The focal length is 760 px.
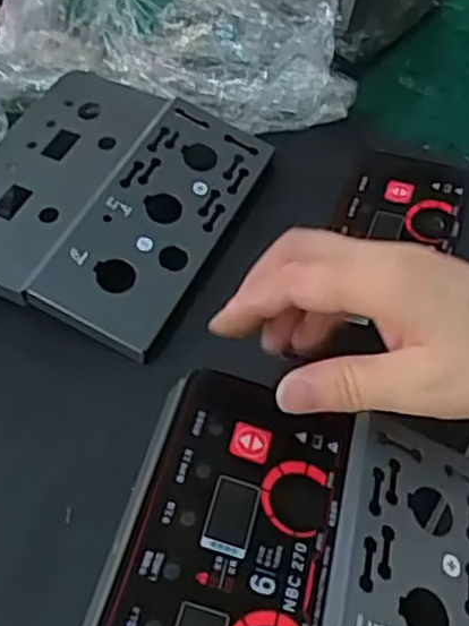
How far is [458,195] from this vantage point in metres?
0.430

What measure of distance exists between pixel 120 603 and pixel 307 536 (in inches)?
2.79

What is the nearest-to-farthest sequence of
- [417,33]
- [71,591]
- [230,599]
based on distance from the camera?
1. [230,599]
2. [71,591]
3. [417,33]

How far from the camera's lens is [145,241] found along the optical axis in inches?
16.28

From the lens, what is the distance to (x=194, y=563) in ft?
0.898

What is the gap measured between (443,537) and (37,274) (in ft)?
0.763

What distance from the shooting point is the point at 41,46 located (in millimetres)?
514

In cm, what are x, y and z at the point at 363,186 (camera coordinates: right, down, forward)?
(7.7, -7.6, 44.5)

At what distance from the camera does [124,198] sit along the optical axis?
423 millimetres

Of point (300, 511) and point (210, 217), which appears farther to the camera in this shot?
point (210, 217)

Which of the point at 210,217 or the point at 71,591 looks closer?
the point at 71,591

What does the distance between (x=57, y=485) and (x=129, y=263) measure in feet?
0.383

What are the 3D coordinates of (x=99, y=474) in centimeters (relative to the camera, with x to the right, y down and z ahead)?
(-6.3, 7.6, 37.0)

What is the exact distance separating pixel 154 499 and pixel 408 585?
0.326 feet

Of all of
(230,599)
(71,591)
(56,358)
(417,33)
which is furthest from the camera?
(417,33)

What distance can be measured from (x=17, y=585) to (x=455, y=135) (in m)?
0.356

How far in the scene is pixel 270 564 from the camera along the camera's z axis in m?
0.279

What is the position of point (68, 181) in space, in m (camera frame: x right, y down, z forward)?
(-0.093, -0.074, 0.431)

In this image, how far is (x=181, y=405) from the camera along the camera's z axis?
1.026 ft

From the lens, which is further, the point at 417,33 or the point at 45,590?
the point at 417,33

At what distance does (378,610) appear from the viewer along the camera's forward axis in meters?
0.275

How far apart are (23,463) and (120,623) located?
14.0 cm

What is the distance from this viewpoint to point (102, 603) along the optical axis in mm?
266
